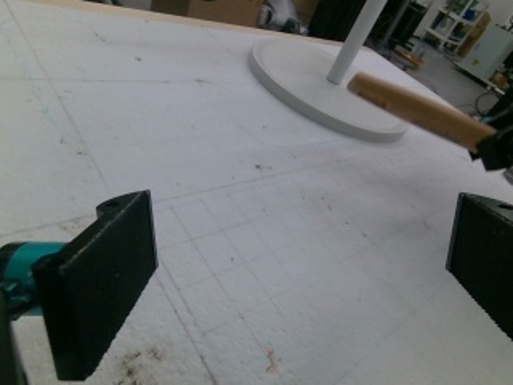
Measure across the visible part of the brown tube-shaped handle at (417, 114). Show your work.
Physical size ≈ 1.9 cm
Edges: (413, 124), (426, 98)
Size in pixels = √((426 − 413)² + (124 − 98)²) = 29 px
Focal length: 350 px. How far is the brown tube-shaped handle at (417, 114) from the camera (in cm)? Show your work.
Distance from the camera = focal length × physical size ÷ size in pixels = 350 × 1.9 ÷ 29 = 22.9 cm
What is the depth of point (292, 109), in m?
0.35
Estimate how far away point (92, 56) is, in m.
0.28
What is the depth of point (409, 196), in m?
0.31
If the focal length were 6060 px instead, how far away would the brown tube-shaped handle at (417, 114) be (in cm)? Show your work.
Distance from the camera = focal length × physical size ÷ size in pixels = 6060 × 1.9 ÷ 29 = 397.0 cm
